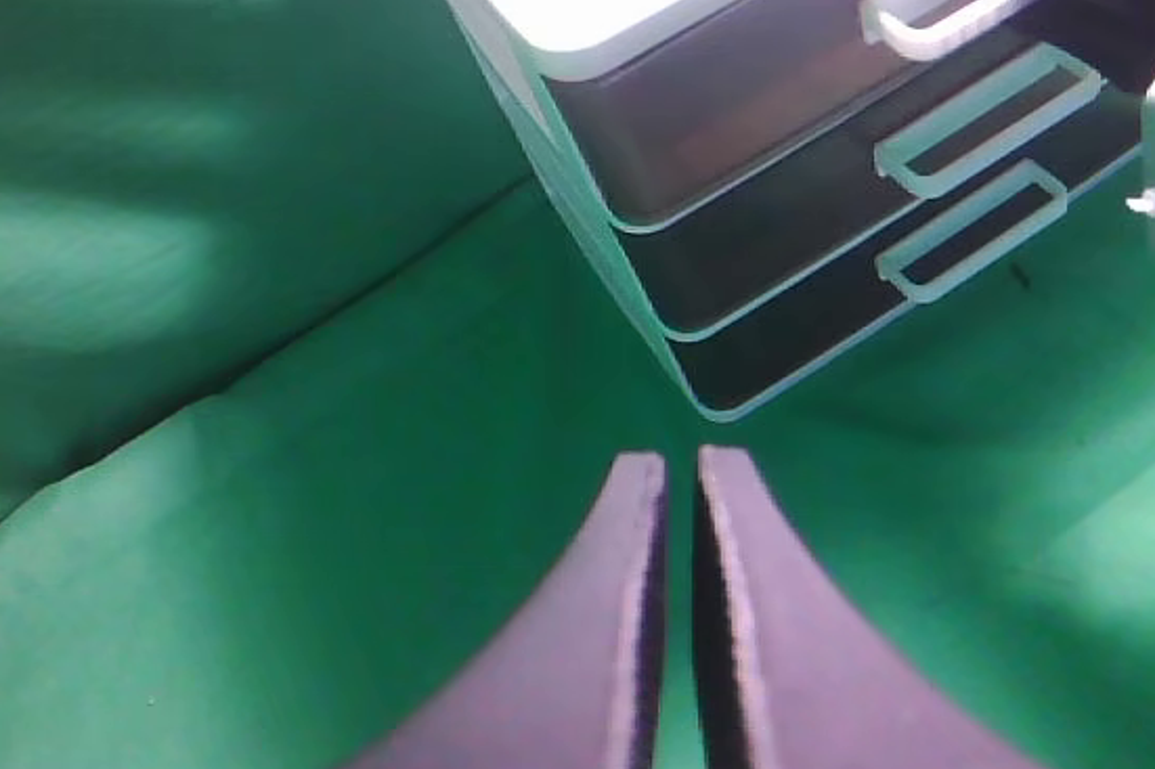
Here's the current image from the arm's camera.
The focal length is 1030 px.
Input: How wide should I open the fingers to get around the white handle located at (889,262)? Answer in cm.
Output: 3.9 centimeters
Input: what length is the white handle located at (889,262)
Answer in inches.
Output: 4.5 inches
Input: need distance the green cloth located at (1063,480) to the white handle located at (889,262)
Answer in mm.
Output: 143 millimeters
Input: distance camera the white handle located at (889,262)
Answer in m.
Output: 0.570 meters
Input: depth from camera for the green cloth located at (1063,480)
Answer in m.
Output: 0.531 meters
